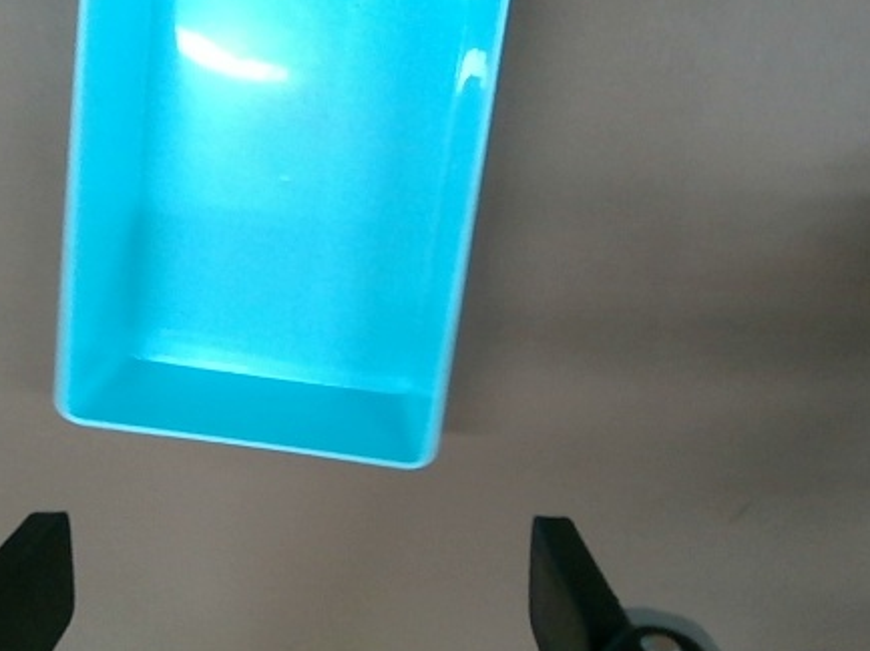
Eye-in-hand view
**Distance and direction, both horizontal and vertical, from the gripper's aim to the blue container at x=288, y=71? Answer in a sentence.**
Go 34 millimetres left and 164 millimetres up.

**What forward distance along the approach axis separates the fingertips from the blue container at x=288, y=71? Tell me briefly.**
Still 398 millimetres.

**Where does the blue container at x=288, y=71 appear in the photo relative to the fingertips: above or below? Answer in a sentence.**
The blue container at x=288, y=71 appears above the fingertips in the photo.

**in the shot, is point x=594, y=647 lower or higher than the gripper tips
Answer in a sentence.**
In the shot, point x=594, y=647 appears lower than the gripper tips.

